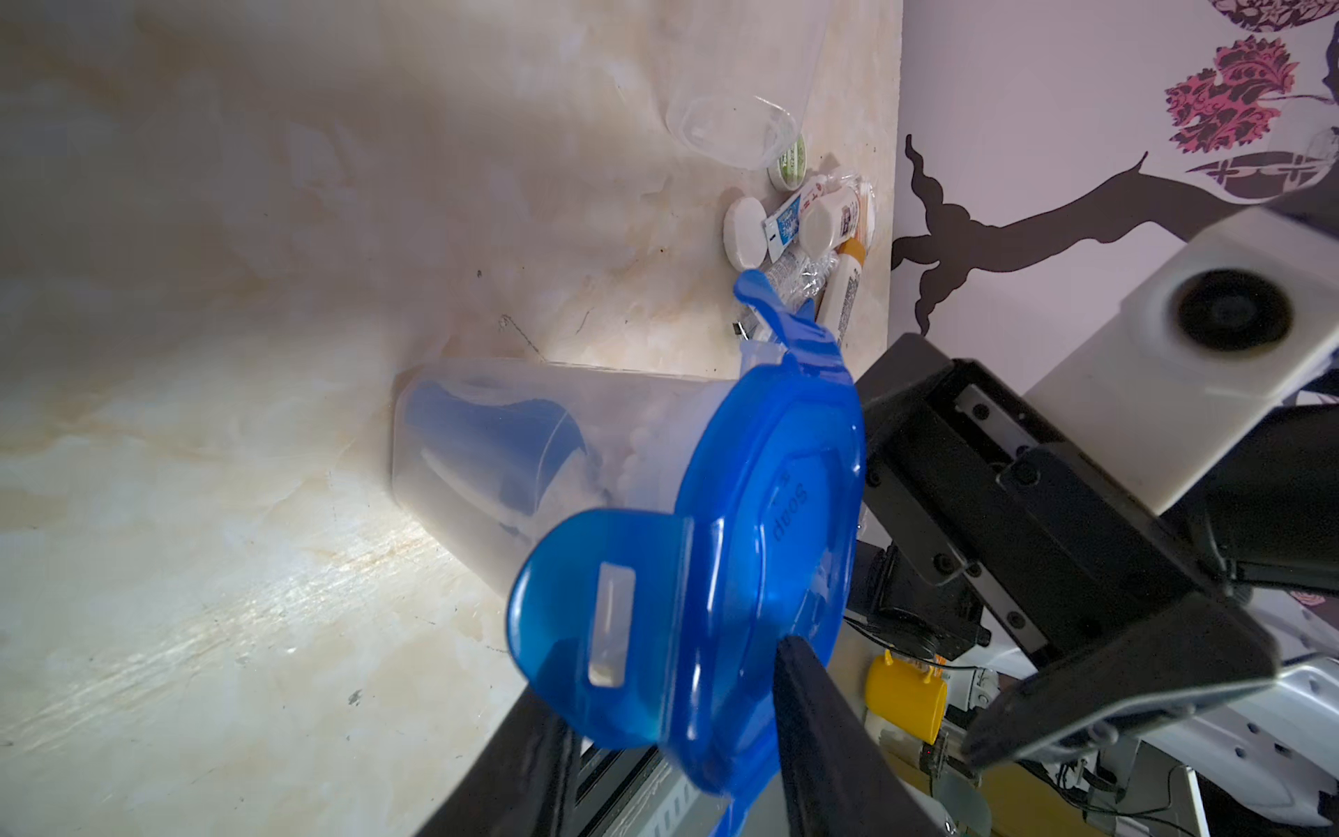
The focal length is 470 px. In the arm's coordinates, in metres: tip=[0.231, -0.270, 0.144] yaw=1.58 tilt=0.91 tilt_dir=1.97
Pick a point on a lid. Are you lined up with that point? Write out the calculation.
Lid: at (653, 608)
Spot straight below the gripper: (675, 666)
Error right in the image ≈ -0.018 m
Error up in the image ≈ 0.025 m
Image right, in the arm's axes = (cos(yaw), sin(yaw)) = (cos(1.58), sin(1.58)) = (-0.009, 1.000)
Image up, in the arm's axes = (-sin(yaw), cos(yaw)) = (-1.000, -0.009)
Move = error right * image right + error up * image up = -0.018 * (-0.009, 1.000) + 0.025 * (-1.000, -0.009) = (-0.025, -0.018) m
Goal = tip + move = (0.231, -0.270) + (-0.025, -0.018) = (0.206, -0.288) m
Distance to move = sqrt((-0.025)^2 + (-0.018)^2) = 0.031 m
Lined up (within 0.02 m)? 0.031 >= 0.02, so no
